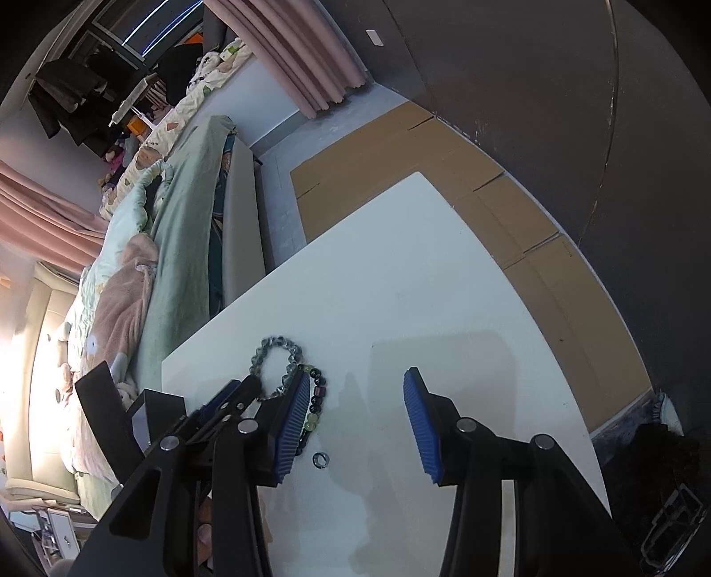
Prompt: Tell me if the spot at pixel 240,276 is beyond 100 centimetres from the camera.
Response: No

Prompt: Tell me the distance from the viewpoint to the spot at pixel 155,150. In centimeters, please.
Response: Relative to the camera, the spot at pixel 155,150 sits at a depth of 111.9 centimetres.

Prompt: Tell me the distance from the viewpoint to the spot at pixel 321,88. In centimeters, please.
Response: From the viewpoint of this photo, the spot at pixel 321,88 is 111.1 centimetres away.

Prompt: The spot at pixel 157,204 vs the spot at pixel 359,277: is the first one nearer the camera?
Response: No

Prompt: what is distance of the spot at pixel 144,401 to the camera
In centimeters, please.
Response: The depth at the spot at pixel 144,401 is 25.6 centimetres.

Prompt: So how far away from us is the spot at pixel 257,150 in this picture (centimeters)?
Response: Judging by eye, the spot at pixel 257,150 is 141.6 centimetres from the camera.

